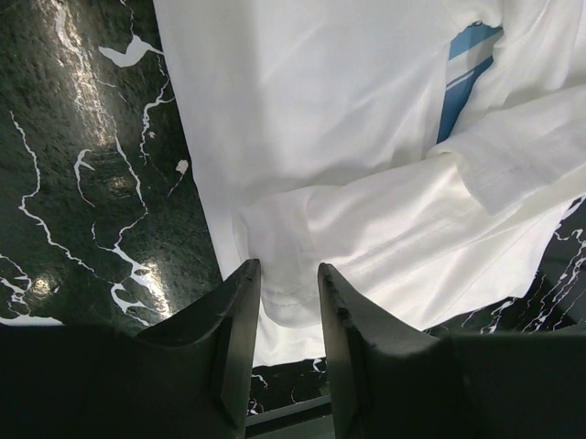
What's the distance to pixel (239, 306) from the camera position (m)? 0.093 metres
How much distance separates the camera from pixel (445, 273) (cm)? 22.7 centimetres
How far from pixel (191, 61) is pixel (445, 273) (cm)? 18.9 centimetres
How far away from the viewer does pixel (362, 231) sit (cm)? 16.4 centimetres
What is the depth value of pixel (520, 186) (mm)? 161 millimetres
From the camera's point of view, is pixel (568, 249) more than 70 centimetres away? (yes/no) no
